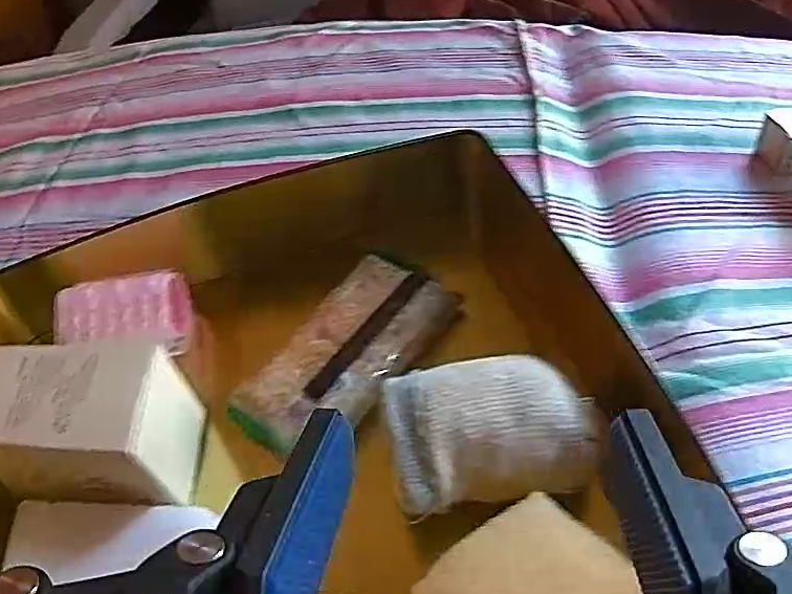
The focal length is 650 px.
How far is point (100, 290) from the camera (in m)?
0.269
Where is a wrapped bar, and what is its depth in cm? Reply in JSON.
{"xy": [348, 349], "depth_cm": 26.4}
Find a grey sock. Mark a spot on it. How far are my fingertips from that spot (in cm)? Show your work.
Where the fingertips would meet: at (477, 420), depth ≈ 13.1 cm
Grey sock: at (484, 443), depth ≈ 21.2 cm
Ahead = object depth - fingertip depth = 21.2 - 13.1 = 8.1 cm
Right of the fingertips ≈ 0.2 cm
Down from the fingertips ≈ 3.0 cm
Straight-line distance = √(ahead² + right² + down²) = √(8.1² + 0.2² + 3.0²) = 8.6 cm
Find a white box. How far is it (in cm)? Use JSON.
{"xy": [75, 433], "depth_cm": 19.7}
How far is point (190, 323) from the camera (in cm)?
29.1
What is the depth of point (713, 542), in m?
0.078
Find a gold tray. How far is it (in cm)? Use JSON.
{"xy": [529, 282], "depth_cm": 29.7}
